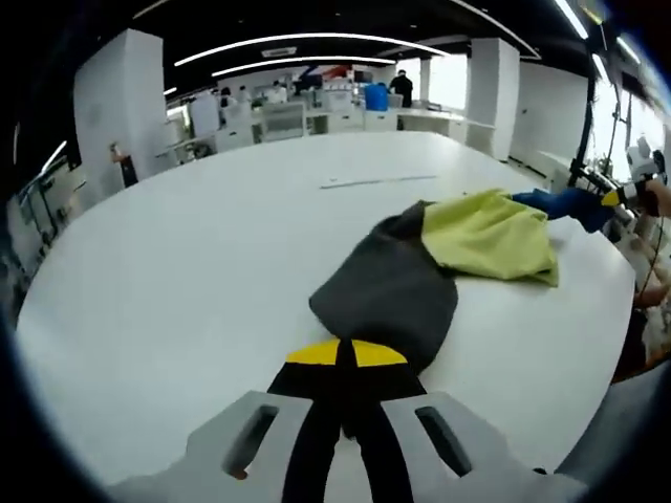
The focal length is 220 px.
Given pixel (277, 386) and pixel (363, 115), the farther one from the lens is pixel (363, 115).
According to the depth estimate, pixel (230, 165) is 0.6 metres from the camera.
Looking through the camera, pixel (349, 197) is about 0.4 metres away.
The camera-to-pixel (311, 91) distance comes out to 4.5 metres.
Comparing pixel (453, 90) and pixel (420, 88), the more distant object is pixel (420, 88).
